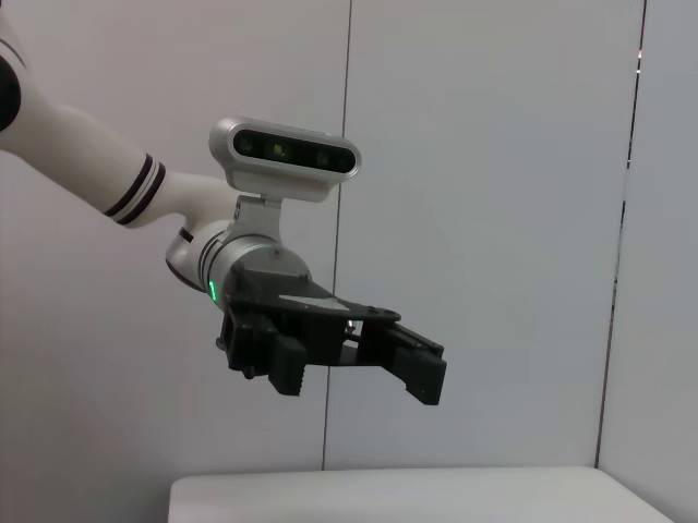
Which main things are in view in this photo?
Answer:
A white robotic arm with a black gripper, a silver camera-like device, pale wall panels and a white surface are in view.
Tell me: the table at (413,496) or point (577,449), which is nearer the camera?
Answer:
the table at (413,496)
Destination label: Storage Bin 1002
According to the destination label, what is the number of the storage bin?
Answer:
The storage bin number is 1002.
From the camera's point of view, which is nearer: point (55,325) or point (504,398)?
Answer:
point (55,325)
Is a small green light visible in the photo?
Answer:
Yes, a small green light is visible.
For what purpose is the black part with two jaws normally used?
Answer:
It is normally used to grasp and hold objects.
